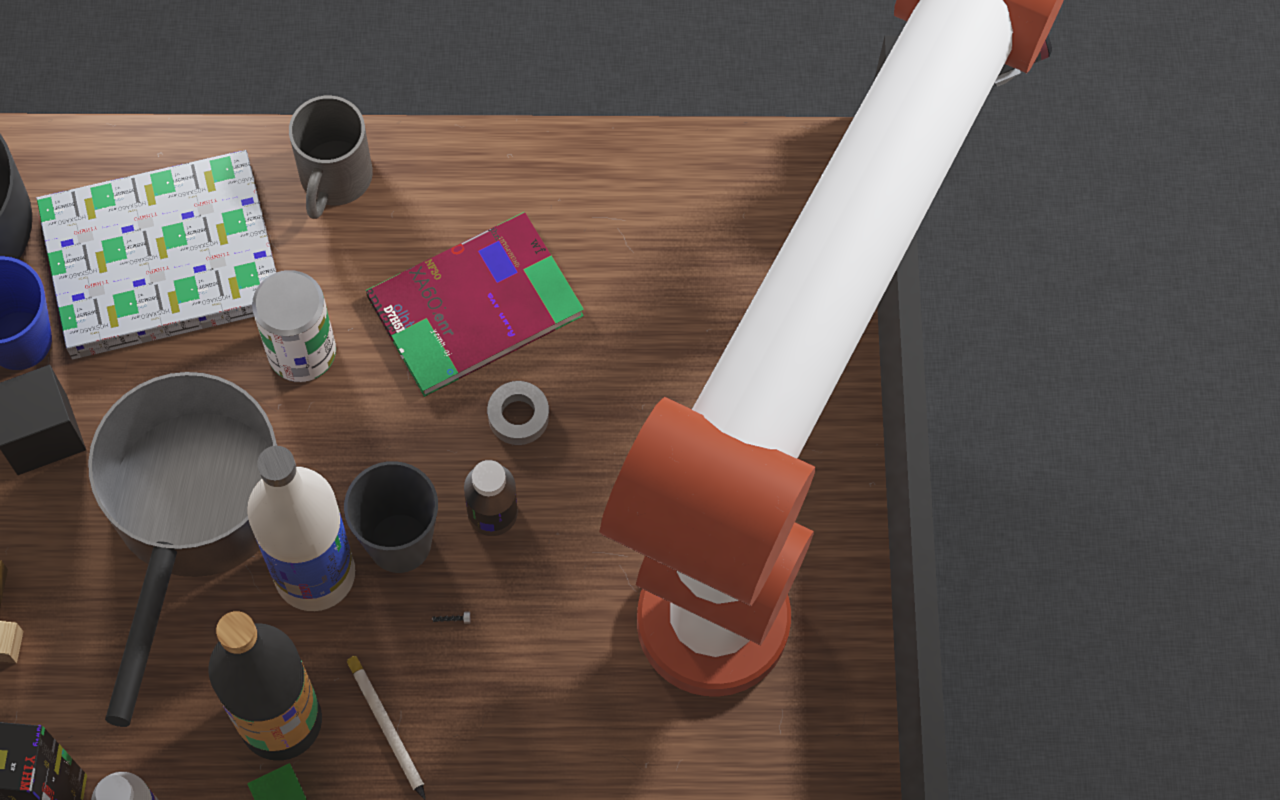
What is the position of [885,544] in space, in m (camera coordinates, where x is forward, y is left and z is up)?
(2.219, -0.232, -0.136)

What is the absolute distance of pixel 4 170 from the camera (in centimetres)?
233.4

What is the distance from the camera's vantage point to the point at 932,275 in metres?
3.254

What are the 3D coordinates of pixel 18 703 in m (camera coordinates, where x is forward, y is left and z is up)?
(2.144, 0.566, -0.277)

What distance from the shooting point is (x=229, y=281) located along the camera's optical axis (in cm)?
226.9

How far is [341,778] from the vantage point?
2.126 metres

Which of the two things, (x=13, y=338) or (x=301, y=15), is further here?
(x=301, y=15)

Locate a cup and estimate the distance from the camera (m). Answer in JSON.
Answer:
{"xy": [393, 514], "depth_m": 2.212}

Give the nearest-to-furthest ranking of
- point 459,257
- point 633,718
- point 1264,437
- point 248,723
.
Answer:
point 248,723 → point 633,718 → point 459,257 → point 1264,437

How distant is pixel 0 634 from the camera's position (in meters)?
2.136

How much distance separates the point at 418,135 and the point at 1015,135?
4.053 ft

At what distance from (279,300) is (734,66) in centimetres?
134.7

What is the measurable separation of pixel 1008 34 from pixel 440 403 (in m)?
0.703

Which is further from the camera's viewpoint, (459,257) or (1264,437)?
(1264,437)

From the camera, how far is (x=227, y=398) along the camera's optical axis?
2198 millimetres

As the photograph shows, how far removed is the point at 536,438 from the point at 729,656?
28.7cm

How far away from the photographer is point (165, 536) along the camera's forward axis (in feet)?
7.220

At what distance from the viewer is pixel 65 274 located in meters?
2.268

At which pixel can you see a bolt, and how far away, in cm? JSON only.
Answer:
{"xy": [454, 618], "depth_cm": 217.5}
